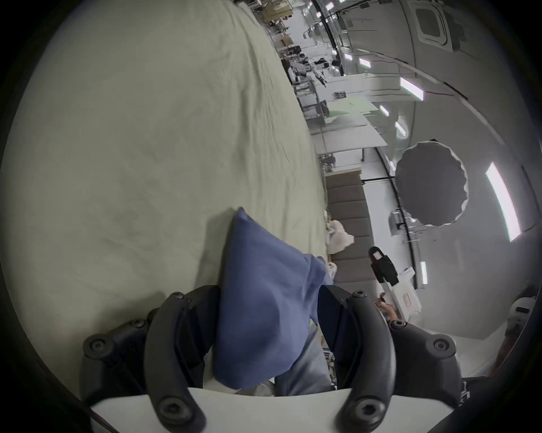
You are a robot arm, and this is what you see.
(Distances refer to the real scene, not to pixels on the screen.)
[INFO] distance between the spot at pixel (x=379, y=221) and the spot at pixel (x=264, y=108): 7.44 metres.
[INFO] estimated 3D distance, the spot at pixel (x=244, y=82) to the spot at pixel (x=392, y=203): 8.08 metres.
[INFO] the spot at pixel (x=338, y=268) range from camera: 1.05 metres.
